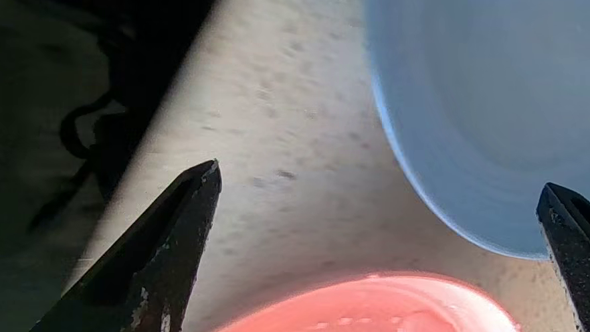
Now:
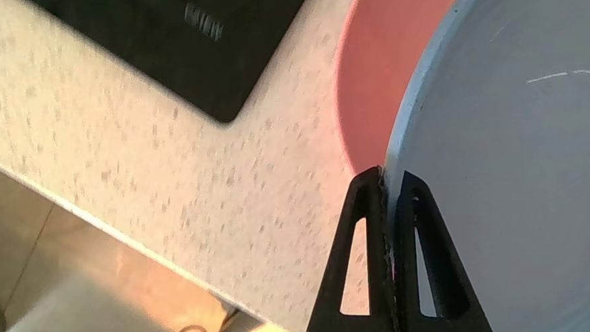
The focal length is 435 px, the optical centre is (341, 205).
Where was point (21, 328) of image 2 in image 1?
out of view
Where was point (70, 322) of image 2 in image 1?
out of view
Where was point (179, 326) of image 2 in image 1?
out of view
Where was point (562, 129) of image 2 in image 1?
out of view
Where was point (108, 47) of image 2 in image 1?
out of view
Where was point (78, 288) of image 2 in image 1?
out of view
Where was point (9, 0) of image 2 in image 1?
out of view
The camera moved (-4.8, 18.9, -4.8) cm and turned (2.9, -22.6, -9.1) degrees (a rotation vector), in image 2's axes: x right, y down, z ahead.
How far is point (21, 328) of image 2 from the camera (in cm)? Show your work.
Match in image 1: out of view, so can't triangulate
Estimated depth: about 132.2 cm
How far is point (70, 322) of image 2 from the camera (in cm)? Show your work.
Match in image 1: out of view, so can't triangulate
Estimated depth: about 129.9 cm
